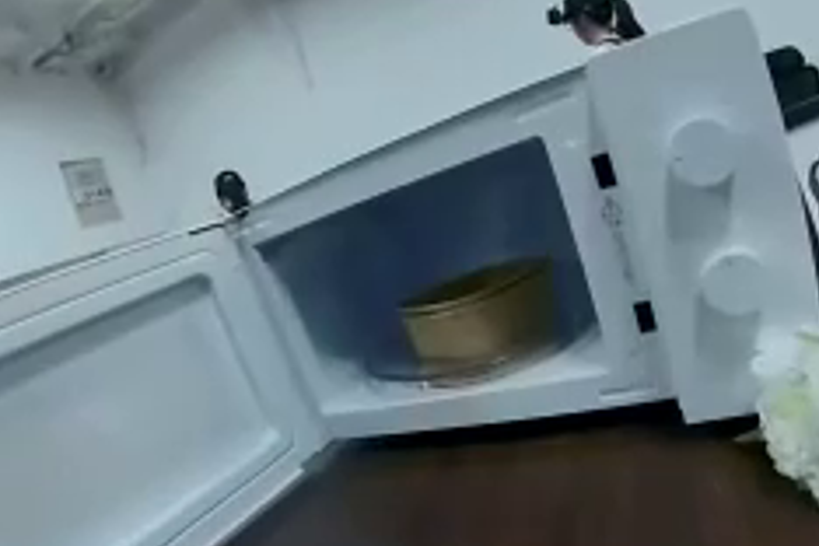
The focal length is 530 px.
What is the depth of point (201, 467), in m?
0.409
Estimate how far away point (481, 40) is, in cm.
345.9
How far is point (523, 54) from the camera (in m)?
3.408
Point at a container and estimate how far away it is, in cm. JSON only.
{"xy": [470, 320], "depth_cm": 47.9}
